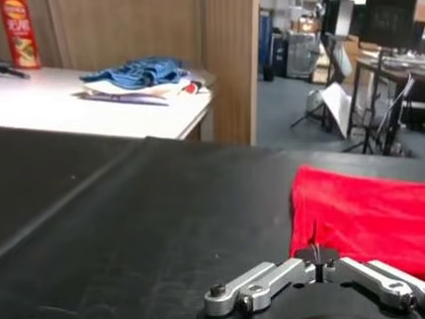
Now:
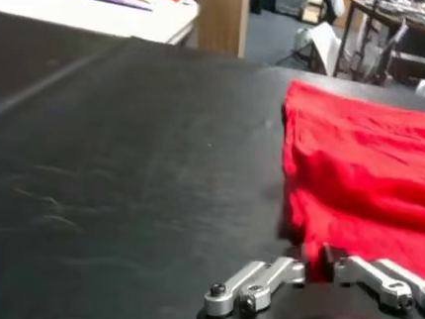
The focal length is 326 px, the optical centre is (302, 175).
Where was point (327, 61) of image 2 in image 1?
[340, 119]
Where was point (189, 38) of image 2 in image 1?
[204, 120]
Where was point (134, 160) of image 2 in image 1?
[139, 286]
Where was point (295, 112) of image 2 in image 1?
[302, 203]
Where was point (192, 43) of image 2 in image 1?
[207, 124]
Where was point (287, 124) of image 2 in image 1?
[294, 217]
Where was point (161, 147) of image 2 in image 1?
[167, 265]
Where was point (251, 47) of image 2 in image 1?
[264, 115]
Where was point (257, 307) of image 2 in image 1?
moved
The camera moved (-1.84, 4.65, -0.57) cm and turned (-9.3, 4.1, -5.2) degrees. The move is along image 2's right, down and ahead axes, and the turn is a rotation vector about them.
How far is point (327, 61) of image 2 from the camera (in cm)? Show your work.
Match in image 1: (340, 119)
Lens distortion: small
With the camera's turn undone = (340, 119) rotated by (9.3, -4.1, 5.2) degrees = (325, 66)
Parallax in y = 66 - 61 = 5 px, too small to triangulate
Estimated depth ≈ 317.0 cm
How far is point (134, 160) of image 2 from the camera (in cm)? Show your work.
Match in image 1: (139, 286)
Lens distortion: small
With the camera's turn undone = (139, 286) rotated by (9.3, -4.1, 5.2) degrees = (108, 217)
Parallax in y = 217 - 160 = 57 px
Pixels from centre = 217 - 175 = 42 px
Depth = (focal length × move down - pixels from centre × move ahead) / parallax = (326 × 4.65 - 42 × (-0.57)) / 57 = (1515.9 - (-23.94)) / 57 = 1539.84 / 57 = 27.0 cm
